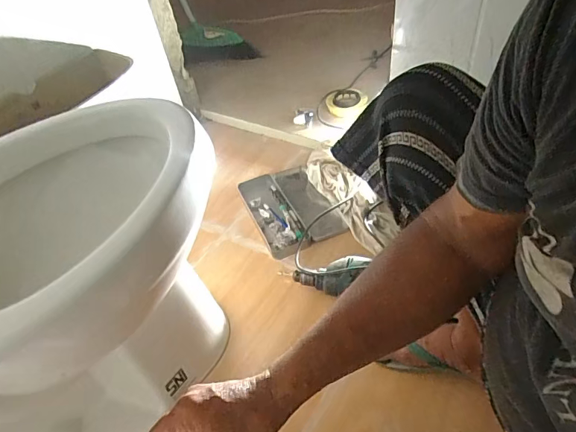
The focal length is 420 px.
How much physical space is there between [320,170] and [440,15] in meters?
0.48

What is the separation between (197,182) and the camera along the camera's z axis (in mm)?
526

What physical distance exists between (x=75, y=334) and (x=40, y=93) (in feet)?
2.43

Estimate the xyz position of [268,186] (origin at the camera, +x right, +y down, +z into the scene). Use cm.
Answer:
(-5.0, -7.6, 107.8)

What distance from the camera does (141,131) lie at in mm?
623

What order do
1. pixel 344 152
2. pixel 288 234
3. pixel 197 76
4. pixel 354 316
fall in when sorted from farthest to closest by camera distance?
1. pixel 197 76
2. pixel 288 234
3. pixel 344 152
4. pixel 354 316

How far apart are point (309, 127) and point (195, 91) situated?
0.41 metres

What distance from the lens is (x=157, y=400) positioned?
70.1 cm

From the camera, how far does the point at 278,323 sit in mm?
816

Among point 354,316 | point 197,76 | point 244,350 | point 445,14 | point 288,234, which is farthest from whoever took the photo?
point 197,76

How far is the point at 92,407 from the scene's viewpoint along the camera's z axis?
2.379ft

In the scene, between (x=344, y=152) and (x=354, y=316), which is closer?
(x=354, y=316)

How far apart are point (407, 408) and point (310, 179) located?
0.58 m

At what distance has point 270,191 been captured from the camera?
1.07 meters

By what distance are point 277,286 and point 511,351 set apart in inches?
22.22

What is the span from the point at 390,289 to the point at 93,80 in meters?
0.93

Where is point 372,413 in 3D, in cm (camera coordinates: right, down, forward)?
(13.8, 32.4, 68.0)

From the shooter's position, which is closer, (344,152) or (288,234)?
(344,152)

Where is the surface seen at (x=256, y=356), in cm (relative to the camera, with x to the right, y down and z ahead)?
(-5.8, 26.2, 77.9)

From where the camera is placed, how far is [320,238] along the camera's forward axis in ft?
3.04

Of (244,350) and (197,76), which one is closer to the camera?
(244,350)

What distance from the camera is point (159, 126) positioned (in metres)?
0.60

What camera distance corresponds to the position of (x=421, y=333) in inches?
16.52
